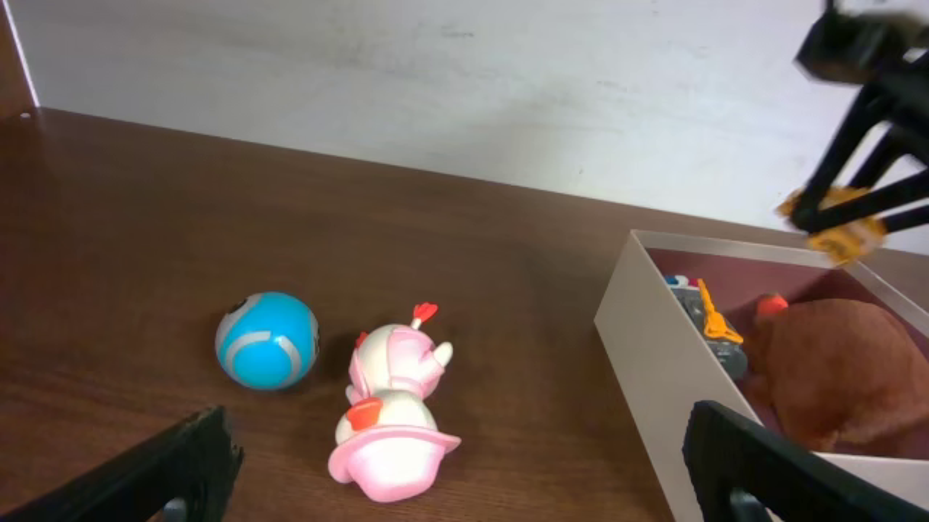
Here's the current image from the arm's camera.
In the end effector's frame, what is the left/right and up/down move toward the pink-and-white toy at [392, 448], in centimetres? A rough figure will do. 3 cm left, then 11 cm down
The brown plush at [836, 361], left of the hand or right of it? Right
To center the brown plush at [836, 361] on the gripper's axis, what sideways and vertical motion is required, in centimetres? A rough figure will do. 24 cm right, then 12 cm down
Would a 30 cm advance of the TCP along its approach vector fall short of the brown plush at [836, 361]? No
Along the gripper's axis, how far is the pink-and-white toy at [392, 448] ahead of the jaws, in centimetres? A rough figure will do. Roughly 9 cm
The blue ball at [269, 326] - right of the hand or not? No
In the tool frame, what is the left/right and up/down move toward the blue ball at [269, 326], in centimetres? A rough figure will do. 11 cm left, then 8 cm down
